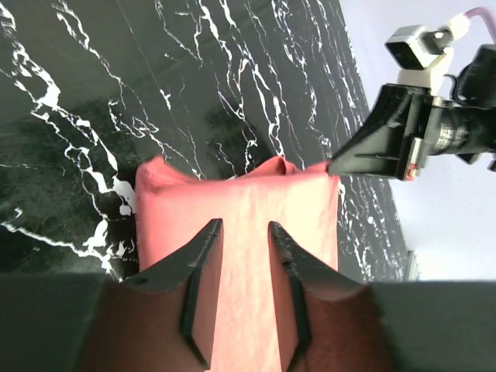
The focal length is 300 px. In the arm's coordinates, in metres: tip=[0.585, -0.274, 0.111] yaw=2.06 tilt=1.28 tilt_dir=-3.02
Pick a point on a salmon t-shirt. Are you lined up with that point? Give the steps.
Salmon t-shirt: at (178, 203)
Going straight down, the gripper lands at: (161, 234)
Offset right in the image: about 0.008 m
Offset up in the image: about 0.021 m
Image right, in the arm's axes = (cos(yaw), sin(yaw)) = (cos(2.06), sin(2.06)) = (-0.470, 0.883)
Image up, in the arm's axes = (-sin(yaw), cos(yaw)) = (-0.883, -0.470)
Move = offset right * image right + offset up * image up = 0.008 * (-0.470, 0.883) + 0.021 * (-0.883, -0.470) = (-0.022, -0.003) m
Goal = tip + move = (0.585, -0.274) + (-0.022, -0.003) = (0.563, -0.277) m
Distance to move = sqrt((-0.022)^2 + (-0.003)^2) = 0.022 m
Lined up (within 0.02 m)? 0.022 >= 0.02, so no
